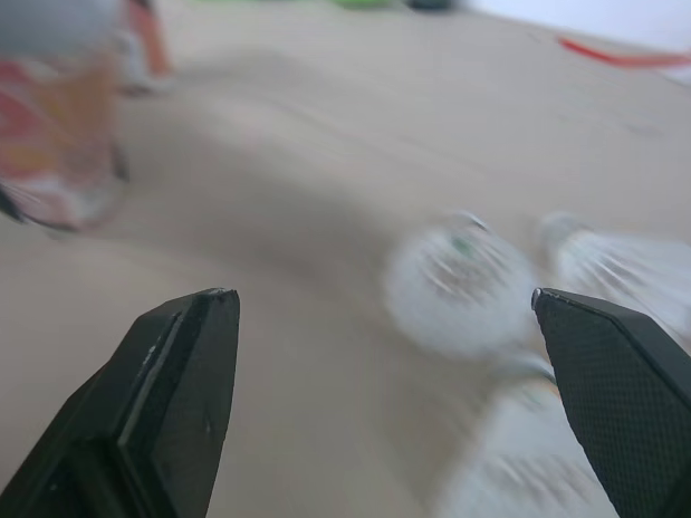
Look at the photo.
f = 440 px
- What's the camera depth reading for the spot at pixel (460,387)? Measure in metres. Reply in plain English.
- Its depth is about 0.160 m.
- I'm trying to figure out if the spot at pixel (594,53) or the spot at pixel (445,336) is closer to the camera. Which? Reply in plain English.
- Pretty sure it's the spot at pixel (445,336).
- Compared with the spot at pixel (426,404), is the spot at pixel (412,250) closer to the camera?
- No
